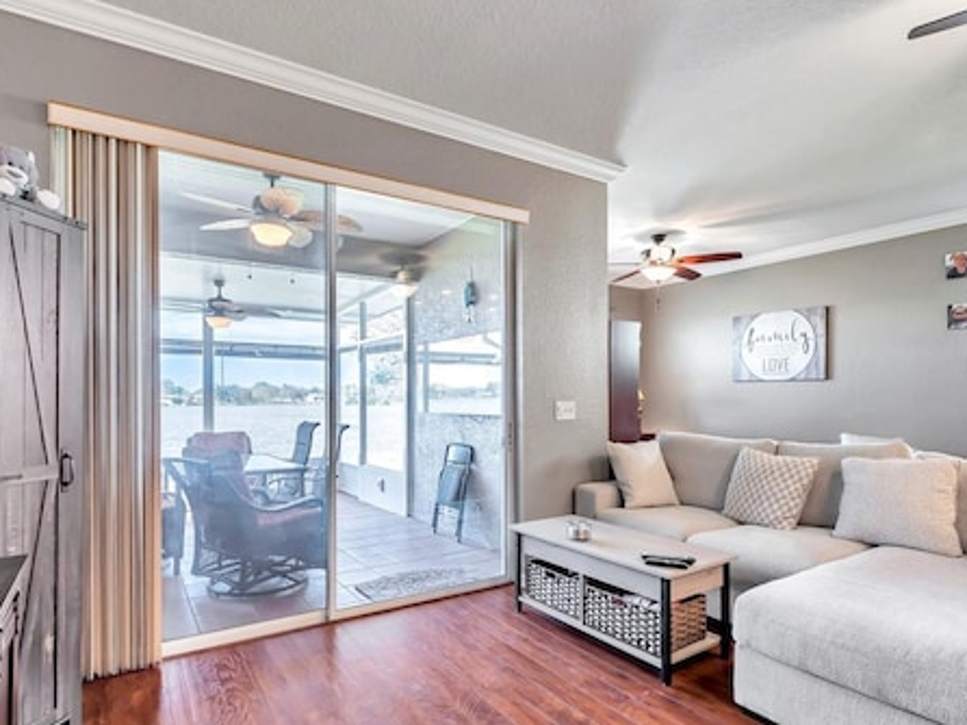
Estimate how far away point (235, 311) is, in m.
2.852
